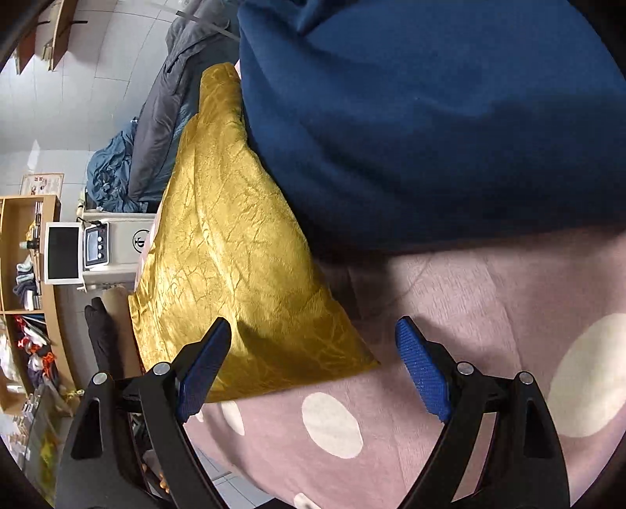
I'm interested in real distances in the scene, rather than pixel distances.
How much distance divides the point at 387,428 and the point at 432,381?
0.102m

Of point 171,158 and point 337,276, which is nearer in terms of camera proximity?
point 337,276

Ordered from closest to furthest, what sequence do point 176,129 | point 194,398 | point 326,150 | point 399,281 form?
point 194,398 < point 326,150 < point 399,281 < point 176,129

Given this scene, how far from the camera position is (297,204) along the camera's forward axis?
11.6cm

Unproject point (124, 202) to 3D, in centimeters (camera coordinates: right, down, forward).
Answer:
(-144.5, -40.9, 141.0)

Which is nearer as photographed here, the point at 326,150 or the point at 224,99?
the point at 326,150

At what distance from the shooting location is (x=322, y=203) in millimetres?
109

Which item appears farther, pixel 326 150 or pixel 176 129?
pixel 176 129

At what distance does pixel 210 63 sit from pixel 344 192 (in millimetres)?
832

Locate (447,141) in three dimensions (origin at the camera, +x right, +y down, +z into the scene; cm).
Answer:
(4.5, -3.7, 6.2)

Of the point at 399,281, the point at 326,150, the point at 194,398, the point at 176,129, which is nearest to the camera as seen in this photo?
the point at 194,398

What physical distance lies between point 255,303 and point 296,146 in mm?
77

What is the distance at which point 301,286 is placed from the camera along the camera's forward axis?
10.3 centimetres

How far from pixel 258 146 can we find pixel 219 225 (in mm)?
49

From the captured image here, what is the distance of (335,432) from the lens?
16.7 cm

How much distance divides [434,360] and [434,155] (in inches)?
2.86

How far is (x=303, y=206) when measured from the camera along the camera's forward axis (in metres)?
0.115

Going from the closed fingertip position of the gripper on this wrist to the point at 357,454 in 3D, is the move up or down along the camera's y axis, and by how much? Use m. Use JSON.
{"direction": "down", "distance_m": 0.134}

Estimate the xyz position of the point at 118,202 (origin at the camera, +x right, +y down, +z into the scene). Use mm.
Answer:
(-1488, -409, 1379)

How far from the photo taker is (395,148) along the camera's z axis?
0.244 ft

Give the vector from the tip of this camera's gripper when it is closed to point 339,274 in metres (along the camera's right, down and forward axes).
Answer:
(0.018, -0.024, 0.032)

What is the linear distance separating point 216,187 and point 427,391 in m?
0.146

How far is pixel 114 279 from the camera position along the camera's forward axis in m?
1.007

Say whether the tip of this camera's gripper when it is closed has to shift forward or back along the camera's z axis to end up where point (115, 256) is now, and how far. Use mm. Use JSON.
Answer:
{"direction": "forward", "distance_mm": 841}

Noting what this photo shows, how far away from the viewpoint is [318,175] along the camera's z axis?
102 mm

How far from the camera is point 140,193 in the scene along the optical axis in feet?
4.528

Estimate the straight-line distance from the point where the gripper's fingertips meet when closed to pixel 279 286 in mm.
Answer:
35
